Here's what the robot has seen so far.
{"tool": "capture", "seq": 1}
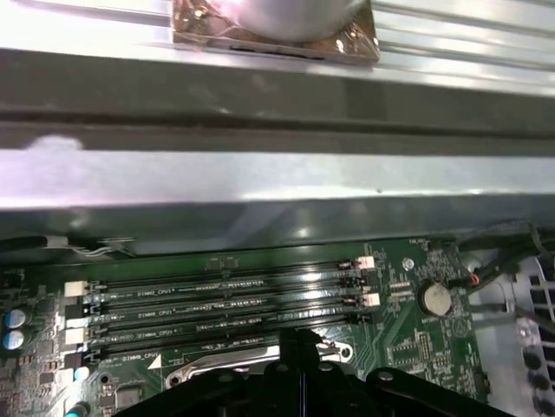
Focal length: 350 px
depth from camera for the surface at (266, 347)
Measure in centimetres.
The depth is 18.4 cm.

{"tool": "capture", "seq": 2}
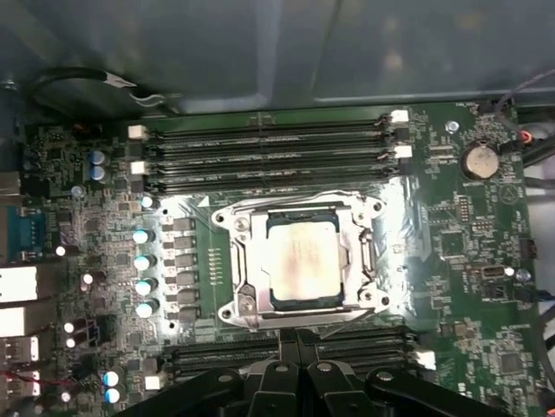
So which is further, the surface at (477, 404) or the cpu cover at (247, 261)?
The cpu cover at (247, 261) is the more distant one.

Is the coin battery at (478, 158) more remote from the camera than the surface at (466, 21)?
yes

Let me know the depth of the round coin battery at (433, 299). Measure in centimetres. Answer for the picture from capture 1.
Somewhere near 21.5 cm.

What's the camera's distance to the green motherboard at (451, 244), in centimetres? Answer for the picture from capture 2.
I'd estimate 20.9 cm.

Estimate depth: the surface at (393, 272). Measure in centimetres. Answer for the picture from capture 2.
I'd estimate 20.6 cm.

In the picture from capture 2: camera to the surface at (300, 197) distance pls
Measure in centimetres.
I'd estimate 20.5 cm.

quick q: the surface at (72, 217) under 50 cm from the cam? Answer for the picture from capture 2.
yes

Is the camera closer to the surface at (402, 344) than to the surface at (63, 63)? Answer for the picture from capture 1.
no

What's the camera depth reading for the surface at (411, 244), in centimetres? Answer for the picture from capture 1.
Its depth is about 22.5 cm.

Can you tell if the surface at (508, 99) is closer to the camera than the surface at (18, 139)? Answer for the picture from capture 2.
no

